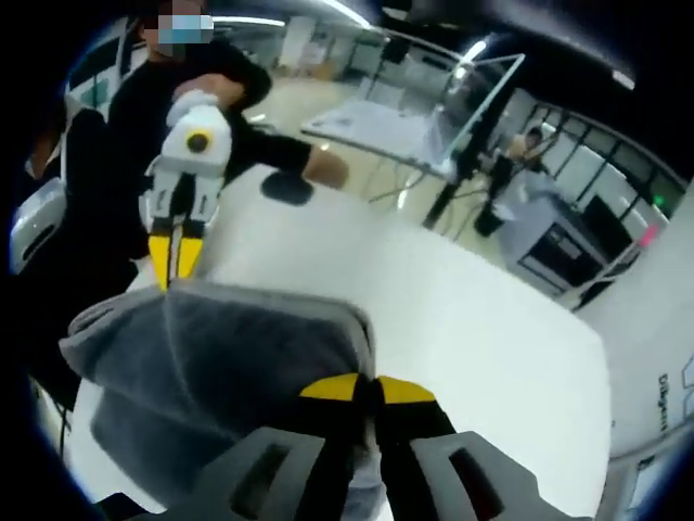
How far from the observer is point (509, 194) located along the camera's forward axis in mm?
1788

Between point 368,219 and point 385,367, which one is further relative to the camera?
point 368,219

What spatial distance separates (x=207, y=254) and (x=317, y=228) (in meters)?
0.172

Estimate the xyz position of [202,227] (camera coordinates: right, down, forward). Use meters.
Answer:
(-0.147, -0.040, 0.173)

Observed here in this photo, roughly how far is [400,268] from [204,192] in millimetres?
286

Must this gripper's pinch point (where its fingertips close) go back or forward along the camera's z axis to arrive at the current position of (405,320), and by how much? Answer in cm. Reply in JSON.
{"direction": "forward", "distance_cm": 16.8}

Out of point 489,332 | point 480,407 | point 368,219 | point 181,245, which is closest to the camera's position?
point 181,245

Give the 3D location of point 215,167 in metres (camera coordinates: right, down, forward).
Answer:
(-0.149, -0.105, 0.182)

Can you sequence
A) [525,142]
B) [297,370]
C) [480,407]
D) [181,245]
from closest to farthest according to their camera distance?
[297,370], [181,245], [480,407], [525,142]

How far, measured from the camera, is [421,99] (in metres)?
3.127

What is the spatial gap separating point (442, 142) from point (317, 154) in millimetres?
572

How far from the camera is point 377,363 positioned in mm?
252

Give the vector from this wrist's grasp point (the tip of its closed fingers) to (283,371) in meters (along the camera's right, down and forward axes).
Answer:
(-0.058, 0.005, -0.006)

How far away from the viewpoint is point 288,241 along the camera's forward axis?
0.319 meters

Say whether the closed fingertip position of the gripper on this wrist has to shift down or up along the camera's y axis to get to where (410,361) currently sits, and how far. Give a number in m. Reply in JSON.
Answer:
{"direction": "down", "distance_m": 0.056}

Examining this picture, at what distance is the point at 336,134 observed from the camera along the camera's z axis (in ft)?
1.071

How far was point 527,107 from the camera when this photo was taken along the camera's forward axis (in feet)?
9.043

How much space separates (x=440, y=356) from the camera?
27.7 centimetres

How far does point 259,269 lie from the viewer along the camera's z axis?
0.278m

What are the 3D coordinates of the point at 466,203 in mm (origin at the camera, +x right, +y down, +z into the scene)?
(1147, -733, 2254)

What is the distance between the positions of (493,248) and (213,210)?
2.193 metres

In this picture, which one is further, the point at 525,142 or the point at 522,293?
the point at 525,142

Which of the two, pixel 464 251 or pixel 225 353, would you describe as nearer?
pixel 225 353

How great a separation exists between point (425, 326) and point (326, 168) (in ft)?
2.378

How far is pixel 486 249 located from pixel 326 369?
2072mm

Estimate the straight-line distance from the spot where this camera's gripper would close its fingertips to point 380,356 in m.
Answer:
0.137

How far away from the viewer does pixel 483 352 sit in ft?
0.979
